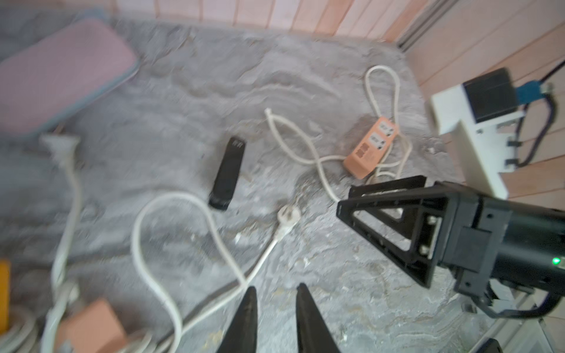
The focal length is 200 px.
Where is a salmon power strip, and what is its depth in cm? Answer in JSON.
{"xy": [362, 162], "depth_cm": 36.2}
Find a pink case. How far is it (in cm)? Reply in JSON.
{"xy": [56, 76], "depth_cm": 23.0}
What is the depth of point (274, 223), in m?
0.32
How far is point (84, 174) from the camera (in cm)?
24.5
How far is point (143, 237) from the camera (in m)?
0.25
